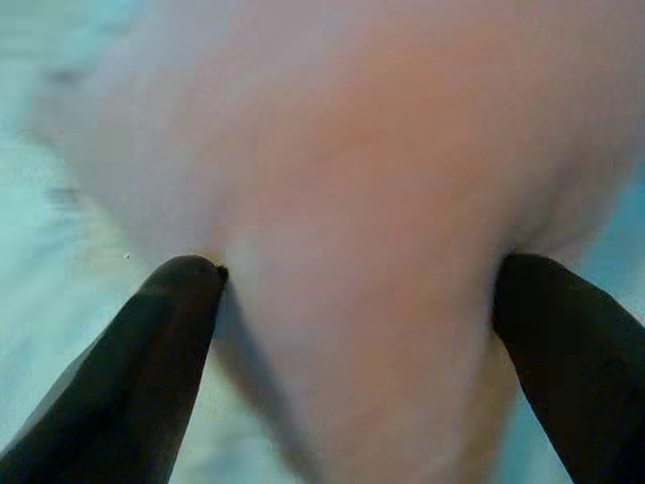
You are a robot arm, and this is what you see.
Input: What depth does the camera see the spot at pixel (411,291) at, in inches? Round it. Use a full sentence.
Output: The spot at pixel (411,291) is at a depth of 3 inches.
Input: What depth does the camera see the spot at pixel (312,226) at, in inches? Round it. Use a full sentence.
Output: The spot at pixel (312,226) is at a depth of 3 inches.
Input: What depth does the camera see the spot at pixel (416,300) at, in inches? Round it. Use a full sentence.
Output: The spot at pixel (416,300) is at a depth of 3 inches.
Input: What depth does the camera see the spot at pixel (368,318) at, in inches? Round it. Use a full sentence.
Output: The spot at pixel (368,318) is at a depth of 3 inches.
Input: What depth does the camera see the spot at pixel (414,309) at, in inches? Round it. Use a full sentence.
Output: The spot at pixel (414,309) is at a depth of 3 inches.
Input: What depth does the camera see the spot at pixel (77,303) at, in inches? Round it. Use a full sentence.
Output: The spot at pixel (77,303) is at a depth of 9 inches.
